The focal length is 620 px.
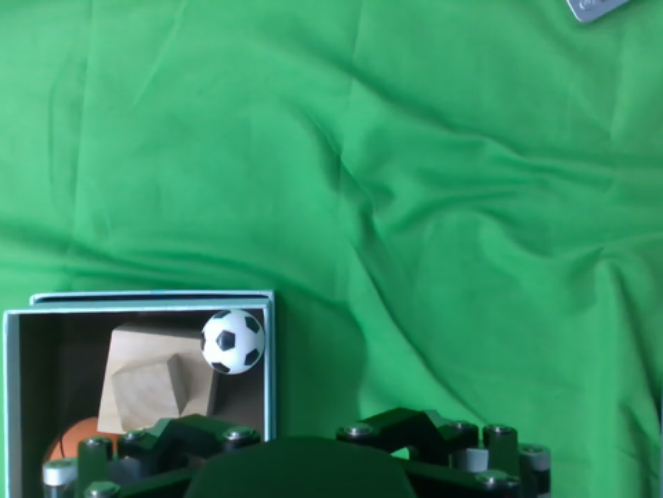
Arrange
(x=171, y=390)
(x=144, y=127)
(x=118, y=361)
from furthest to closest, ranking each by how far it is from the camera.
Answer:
(x=144, y=127) → (x=118, y=361) → (x=171, y=390)

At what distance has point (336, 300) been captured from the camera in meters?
0.421

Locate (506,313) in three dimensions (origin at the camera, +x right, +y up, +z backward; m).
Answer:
(0.118, -0.043, -0.428)

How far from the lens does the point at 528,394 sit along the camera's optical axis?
0.428m

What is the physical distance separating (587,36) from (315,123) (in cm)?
19.5

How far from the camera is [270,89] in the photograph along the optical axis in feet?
1.376

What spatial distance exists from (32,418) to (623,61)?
1.462 feet

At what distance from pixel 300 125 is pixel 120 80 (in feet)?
0.407

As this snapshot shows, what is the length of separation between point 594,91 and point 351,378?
25.5 cm

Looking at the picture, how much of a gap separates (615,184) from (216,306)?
281 millimetres

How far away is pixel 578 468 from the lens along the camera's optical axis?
1.409ft

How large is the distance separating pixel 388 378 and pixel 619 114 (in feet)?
0.782

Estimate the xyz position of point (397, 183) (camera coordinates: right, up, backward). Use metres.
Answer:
(0.044, 0.044, -0.423)

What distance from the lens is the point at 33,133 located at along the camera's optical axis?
41.1 centimetres

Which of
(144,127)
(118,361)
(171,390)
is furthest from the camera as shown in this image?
(144,127)

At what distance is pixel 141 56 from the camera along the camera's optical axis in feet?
1.362

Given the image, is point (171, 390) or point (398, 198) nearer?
point (171, 390)

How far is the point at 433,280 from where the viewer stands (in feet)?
1.395

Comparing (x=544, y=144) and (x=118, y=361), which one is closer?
(x=118, y=361)

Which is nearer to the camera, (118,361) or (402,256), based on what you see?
(118,361)

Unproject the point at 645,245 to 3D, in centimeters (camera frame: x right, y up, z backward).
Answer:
(21.3, 0.2, -43.3)

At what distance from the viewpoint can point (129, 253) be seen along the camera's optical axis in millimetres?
414

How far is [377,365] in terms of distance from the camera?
1.387 feet
